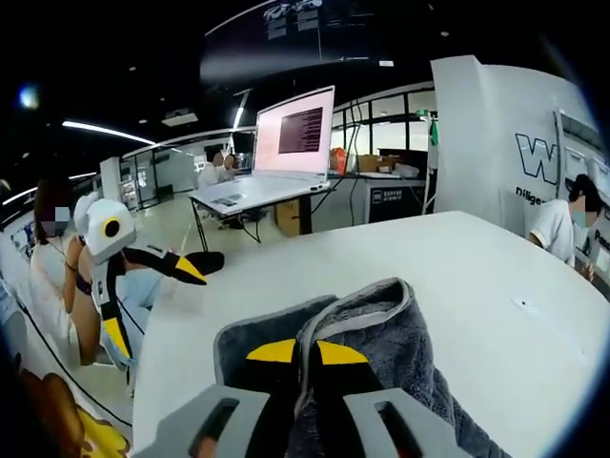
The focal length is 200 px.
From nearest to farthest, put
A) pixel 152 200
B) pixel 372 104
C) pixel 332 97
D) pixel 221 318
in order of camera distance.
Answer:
1. pixel 221 318
2. pixel 332 97
3. pixel 372 104
4. pixel 152 200

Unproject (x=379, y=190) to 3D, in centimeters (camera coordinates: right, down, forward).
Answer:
(76.0, -56.9, 196.2)

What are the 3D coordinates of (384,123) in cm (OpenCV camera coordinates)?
(156.7, -245.6, 333.1)

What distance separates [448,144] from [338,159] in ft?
4.638

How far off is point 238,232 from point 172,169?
4114 millimetres

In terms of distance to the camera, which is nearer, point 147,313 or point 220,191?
point 220,191

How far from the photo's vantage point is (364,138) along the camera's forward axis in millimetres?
3975

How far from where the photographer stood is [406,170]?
2135 mm

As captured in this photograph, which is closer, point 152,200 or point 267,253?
point 267,253

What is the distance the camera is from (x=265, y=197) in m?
0.368

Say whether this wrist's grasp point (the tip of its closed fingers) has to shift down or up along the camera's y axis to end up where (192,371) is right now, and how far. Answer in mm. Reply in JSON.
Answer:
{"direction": "down", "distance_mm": 89}

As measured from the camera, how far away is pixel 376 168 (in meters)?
2.540

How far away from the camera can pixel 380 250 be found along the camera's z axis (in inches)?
16.91

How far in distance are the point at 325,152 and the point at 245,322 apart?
38.1 cm

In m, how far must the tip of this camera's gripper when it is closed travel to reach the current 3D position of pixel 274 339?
0.093

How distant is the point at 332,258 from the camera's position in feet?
1.341

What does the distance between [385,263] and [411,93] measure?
3.878 m

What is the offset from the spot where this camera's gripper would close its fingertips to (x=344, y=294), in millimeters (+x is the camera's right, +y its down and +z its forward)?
(46, 22, 174)

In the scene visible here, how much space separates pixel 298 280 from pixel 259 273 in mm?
76

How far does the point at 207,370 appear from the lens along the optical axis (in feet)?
0.567

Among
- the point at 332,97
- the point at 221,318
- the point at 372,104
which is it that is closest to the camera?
the point at 221,318

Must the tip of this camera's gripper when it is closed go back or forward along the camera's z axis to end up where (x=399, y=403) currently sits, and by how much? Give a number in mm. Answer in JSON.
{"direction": "back", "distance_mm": 81}

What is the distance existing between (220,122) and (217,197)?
5.985 metres

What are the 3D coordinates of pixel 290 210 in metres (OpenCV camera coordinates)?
(-0.196, -0.392, 2.281)

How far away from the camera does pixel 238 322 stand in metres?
0.202

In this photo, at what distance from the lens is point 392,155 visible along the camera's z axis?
3.160 meters

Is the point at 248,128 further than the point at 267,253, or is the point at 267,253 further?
the point at 248,128
